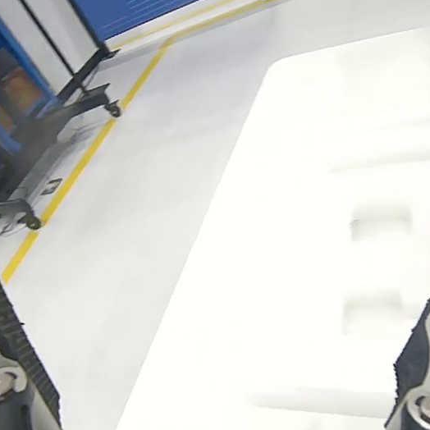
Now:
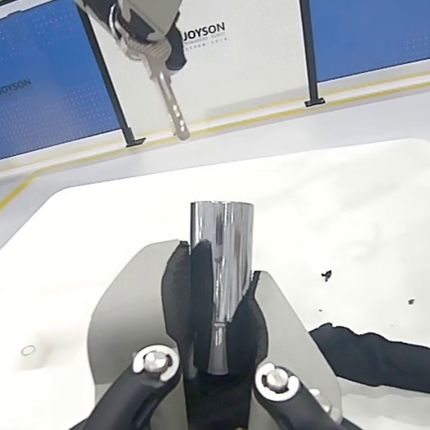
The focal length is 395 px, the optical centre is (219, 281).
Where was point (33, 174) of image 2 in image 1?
[165, 42]
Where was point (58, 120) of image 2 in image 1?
out of view
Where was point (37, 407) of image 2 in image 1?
[393, 270]
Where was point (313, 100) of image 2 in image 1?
out of view
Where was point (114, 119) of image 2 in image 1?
out of view
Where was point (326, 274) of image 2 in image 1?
out of view
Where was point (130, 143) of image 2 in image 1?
out of view
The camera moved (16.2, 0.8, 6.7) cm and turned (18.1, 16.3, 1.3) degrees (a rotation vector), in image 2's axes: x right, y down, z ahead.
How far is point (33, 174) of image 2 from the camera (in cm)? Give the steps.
Match in image 1: (165, 42)
Lens distortion: too large to triangulate
Depth ~ 311.3 cm
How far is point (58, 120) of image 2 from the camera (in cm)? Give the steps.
Match in image 1: out of view, so can't triangulate
Depth ~ 300.5 cm
